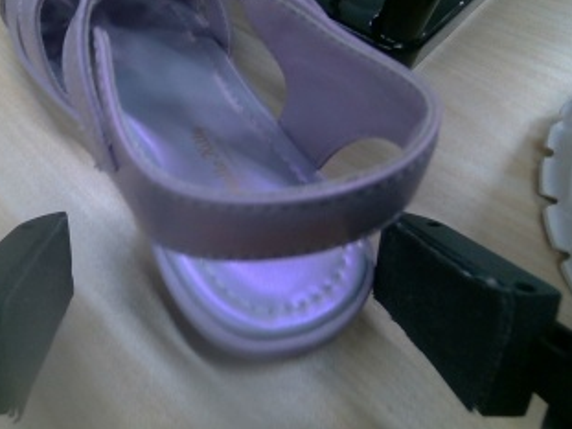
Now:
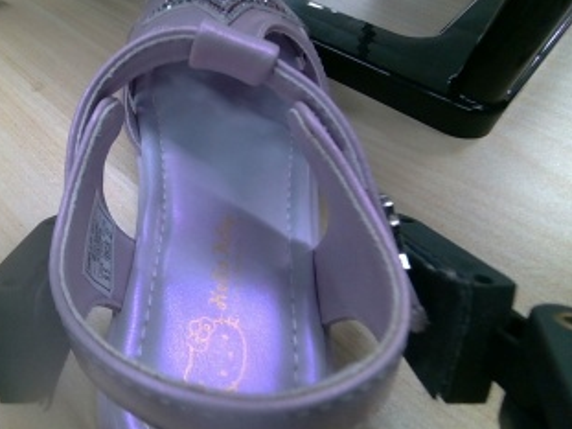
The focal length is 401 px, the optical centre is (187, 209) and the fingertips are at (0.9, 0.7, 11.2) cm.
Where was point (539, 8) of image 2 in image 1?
out of view
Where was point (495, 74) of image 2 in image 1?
[407, 14]
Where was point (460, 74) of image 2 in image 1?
[380, 15]
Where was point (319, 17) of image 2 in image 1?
out of view
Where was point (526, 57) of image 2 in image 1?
out of view
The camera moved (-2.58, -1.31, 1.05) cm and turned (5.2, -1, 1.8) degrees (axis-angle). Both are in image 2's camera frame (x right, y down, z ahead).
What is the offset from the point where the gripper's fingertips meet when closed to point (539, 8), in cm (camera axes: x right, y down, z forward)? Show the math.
Match in image 1: out of view, so can't triangulate
Estimated depth ≈ 11.8 cm
Right of the camera = (x - centre x) · depth / focal length = (539 - 187) · 11.8 / 401 = 10.4 cm
Down from the camera = (y - centre y) · depth / focal length = (8 - 209) · 11.8 / 401 = -5.9 cm
From the fingertips = (right, down, depth) - fingertips = (10.4, -5.9, 11.8) - (0.9, 0.7, 11.2) = (9.5, -6.6, 0.6) cm
Between the fingers? no
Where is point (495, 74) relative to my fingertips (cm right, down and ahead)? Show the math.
Match in image 1: (407, 14)
Lens distortion: small
With the camera's turn undone = (407, 14) rotated by (-5.2, 1, -1.8) degrees = (402, 49)
Disparity in x = 402 - 495 = -93 px
Pixels from centre = 402 - 187 = 215 px
Depth = (focal length · move right - pixels from centre · move ahead) / disparity = (401 · (-2.58) - 215 · 1.05) / (-93) = (-1034.58 - 225.75) / (-93) = -1260.33 / (-93) = 13.6 cm
Right of the camera = (x - centre x) · depth / focal length = (495 - 187) · 13.6 / 401 = 10.4 cm
Down from the camera = (y - centre y) · depth / focal length = (74 - 209) · 13.6 / 401 = -4.6 cm
From the fingertips = (right, down, depth) - fingertips = (10.4, -4.6, 13.6) - (0.9, 0.7, 11.2) = (9.5, -5.3, 2.4) cm
Between the fingers? no
